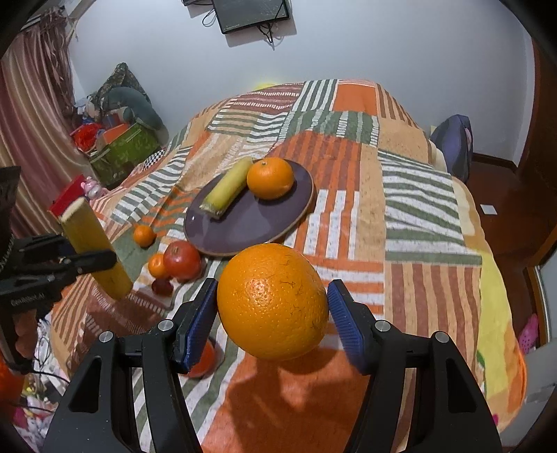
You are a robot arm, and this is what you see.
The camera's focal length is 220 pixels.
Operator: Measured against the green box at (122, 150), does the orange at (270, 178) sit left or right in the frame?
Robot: right
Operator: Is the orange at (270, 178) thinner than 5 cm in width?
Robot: no
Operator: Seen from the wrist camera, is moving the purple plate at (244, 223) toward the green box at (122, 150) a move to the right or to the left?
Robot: left
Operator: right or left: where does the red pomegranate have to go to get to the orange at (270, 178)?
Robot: right
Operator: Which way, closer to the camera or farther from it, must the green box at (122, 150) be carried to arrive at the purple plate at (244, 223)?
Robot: closer
